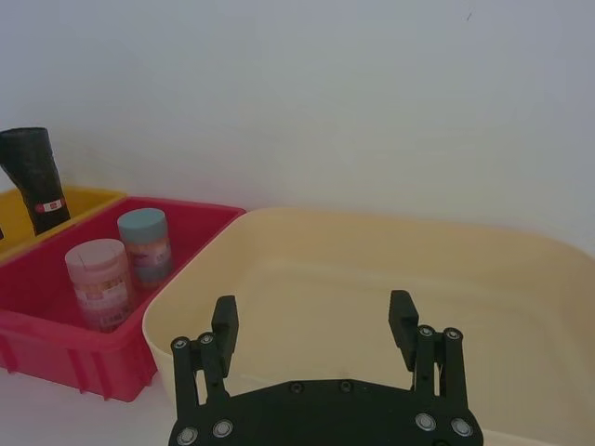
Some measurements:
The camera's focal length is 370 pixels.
Find the distance between pixel (528, 331) and the camera. -> 13.1in
Find the distance between pixel (47, 238) and the camera. -> 15.0in
Find the distance between pixel (267, 224) and the camera. -> 17.1in
Find the distance between pixel (384, 341) and the camera. -> 13.2in
